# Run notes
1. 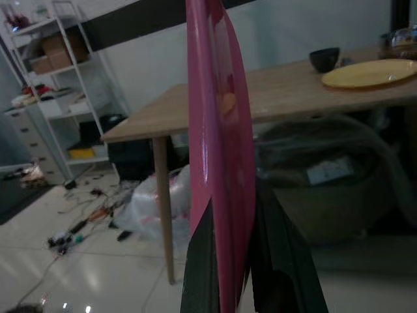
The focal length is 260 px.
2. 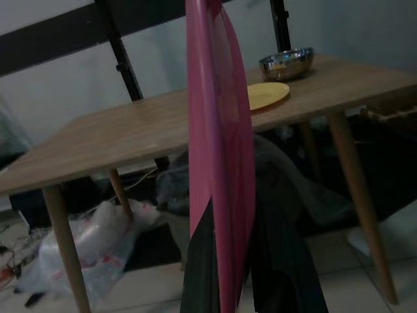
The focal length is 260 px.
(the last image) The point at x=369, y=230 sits 69 centimeters from the camera.
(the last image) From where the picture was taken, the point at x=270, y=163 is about 89 centimeters away.
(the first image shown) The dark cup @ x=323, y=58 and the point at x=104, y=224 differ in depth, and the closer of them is the dark cup @ x=323, y=58.
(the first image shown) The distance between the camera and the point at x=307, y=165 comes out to 85 centimeters.
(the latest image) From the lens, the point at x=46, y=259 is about 108 centimeters away.
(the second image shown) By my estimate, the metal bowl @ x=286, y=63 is 74 centimeters from the camera.
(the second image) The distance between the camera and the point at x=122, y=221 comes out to 121 centimeters.
